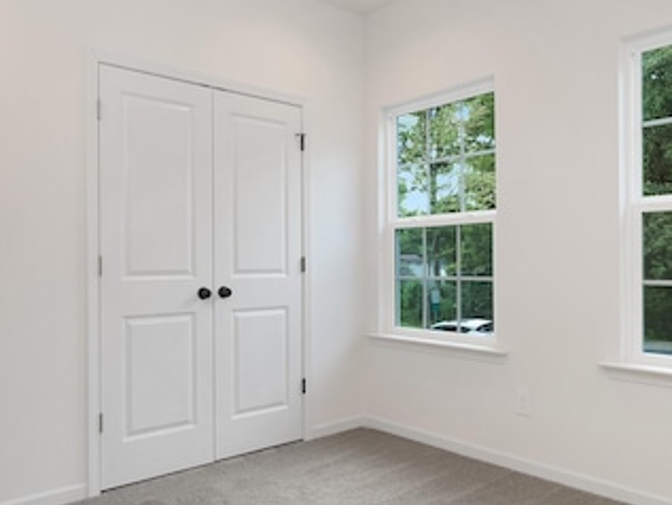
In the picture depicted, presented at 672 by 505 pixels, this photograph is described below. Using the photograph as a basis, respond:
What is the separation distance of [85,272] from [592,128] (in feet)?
8.62

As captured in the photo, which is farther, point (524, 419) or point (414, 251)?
point (414, 251)

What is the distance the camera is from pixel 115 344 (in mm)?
3078

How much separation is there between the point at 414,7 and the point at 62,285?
274 centimetres

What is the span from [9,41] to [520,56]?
8.48 feet

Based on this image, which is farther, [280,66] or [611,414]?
[280,66]

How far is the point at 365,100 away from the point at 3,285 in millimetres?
2616

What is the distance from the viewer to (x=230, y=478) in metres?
3.20

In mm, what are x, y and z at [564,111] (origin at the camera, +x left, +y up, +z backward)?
(-1187, 728, -3102)

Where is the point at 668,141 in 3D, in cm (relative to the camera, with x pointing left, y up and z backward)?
(-157, 52, -281)

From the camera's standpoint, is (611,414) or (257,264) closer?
(611,414)

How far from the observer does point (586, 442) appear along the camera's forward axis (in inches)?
118

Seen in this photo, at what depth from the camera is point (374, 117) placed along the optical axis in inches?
166

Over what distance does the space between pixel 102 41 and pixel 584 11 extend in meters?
2.44

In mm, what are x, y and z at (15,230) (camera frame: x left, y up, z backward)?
(1487, 102, -2796)

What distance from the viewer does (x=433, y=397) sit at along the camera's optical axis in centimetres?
376

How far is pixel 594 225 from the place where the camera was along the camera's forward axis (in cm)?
298

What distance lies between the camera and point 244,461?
11.4ft

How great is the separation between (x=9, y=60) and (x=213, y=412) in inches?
82.0

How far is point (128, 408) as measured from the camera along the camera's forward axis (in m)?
3.12

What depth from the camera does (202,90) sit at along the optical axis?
3435mm
